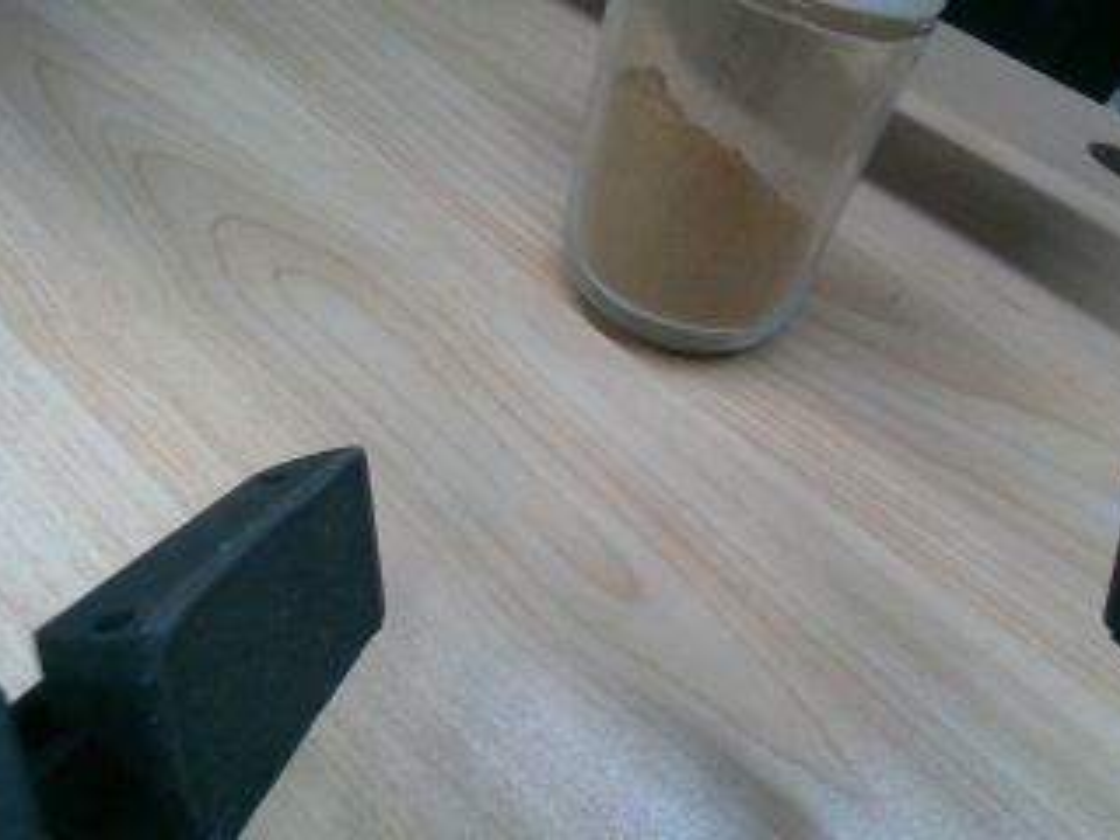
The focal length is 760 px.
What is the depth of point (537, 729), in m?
0.087
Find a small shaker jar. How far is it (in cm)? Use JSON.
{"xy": [743, 85], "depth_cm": 10.3}
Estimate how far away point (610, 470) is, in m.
0.116
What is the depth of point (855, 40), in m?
0.098
